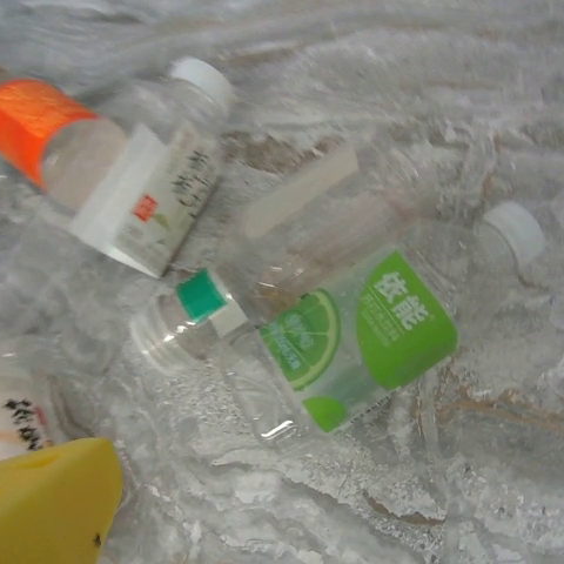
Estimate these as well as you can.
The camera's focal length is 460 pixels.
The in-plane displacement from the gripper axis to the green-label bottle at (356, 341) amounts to 6 millimetres right and 33 millimetres down.
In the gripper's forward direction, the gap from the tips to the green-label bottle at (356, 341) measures 95 millimetres.
